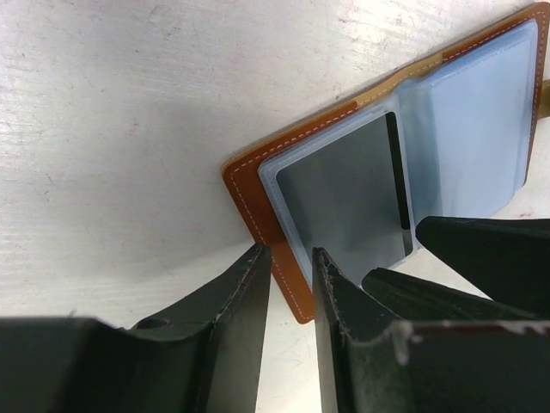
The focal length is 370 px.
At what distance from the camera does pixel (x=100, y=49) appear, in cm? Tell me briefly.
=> Estimated at 10.8 cm.
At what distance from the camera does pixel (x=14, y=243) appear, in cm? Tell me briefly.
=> Estimated at 12.6 cm.
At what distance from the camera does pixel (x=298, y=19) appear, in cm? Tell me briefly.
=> Estimated at 12.3 cm.
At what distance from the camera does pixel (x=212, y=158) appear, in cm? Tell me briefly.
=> Estimated at 13.6 cm.
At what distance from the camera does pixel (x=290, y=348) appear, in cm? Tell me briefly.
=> Estimated at 21.2 cm.
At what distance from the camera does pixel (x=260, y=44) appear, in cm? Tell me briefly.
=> Estimated at 12.2 cm.
